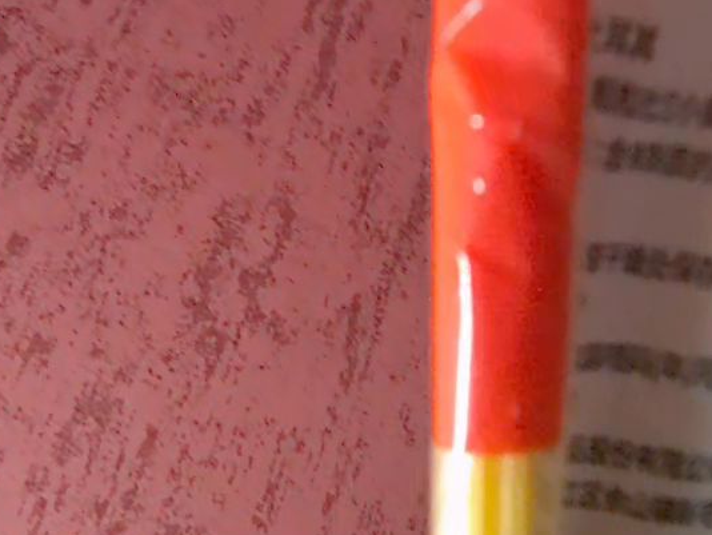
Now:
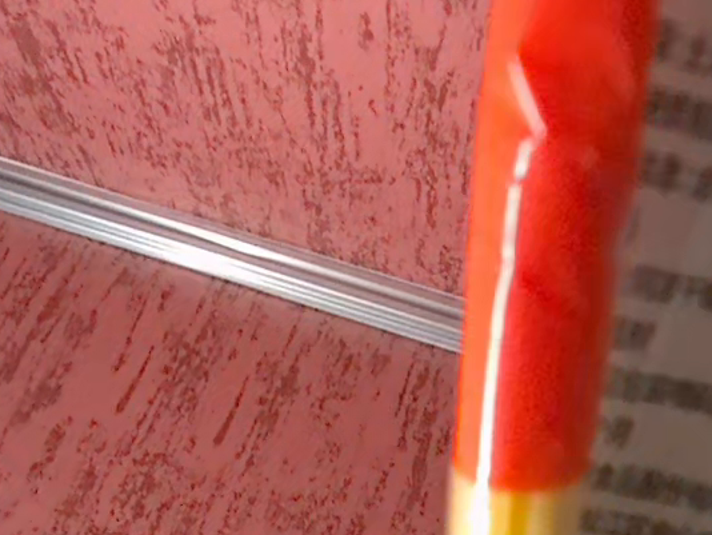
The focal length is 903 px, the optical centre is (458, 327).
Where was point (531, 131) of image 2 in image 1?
moved
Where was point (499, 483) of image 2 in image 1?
moved
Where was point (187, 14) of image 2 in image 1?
out of view
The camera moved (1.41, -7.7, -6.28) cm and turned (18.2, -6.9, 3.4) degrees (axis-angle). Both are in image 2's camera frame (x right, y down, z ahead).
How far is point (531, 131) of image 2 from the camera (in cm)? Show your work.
Same point in image 1: it moved, so can't triangulate
Depth ≈ 6.0 cm
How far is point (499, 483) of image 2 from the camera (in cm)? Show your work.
Same point in image 1: it moved, so can't triangulate
Depth ≈ 6.3 cm
